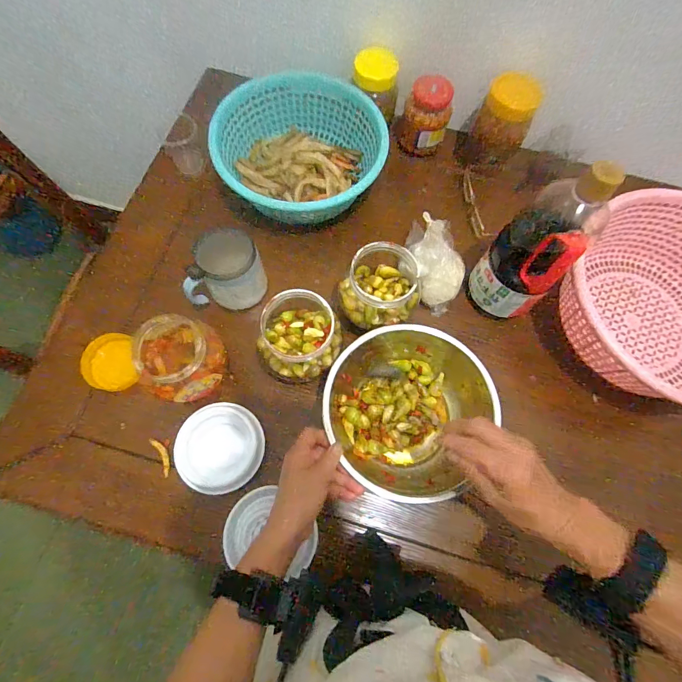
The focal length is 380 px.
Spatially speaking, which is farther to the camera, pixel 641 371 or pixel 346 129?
pixel 346 129

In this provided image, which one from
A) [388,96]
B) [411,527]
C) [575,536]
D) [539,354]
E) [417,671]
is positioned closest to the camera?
[417,671]

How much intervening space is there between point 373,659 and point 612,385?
47.5 centimetres

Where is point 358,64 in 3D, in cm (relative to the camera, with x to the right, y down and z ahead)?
(2.8, -43.5, 60.0)

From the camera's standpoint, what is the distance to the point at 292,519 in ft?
1.246

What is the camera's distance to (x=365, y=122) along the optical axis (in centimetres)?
62.4

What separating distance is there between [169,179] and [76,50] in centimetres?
39.1

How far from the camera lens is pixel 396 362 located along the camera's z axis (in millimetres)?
548

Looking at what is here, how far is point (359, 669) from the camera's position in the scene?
0.266 m

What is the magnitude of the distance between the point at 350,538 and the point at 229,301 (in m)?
0.361

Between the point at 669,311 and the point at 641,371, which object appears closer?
the point at 641,371

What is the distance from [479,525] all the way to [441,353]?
0.229 metres

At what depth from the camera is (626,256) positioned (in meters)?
0.629

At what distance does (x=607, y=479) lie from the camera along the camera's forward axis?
1.660 feet

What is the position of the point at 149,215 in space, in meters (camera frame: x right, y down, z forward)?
(-0.346, -0.227, 0.689)

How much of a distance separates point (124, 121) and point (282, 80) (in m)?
0.481

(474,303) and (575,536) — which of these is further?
(474,303)

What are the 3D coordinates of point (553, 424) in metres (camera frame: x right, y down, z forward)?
(0.309, 0.122, 0.558)

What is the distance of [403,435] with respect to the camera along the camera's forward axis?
0.524m

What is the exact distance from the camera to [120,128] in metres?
0.882

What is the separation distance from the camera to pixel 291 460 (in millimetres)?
417

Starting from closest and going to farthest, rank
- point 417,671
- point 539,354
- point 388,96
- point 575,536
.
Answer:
point 417,671 < point 575,536 < point 539,354 < point 388,96

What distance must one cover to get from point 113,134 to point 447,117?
75.5 cm
